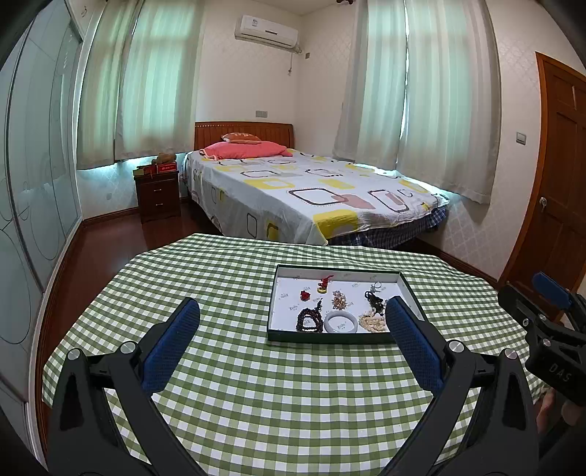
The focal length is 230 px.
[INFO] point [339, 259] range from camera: 685 millimetres
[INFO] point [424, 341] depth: 74 millimetres
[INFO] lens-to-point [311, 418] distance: 249 millimetres
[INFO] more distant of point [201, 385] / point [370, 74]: point [370, 74]
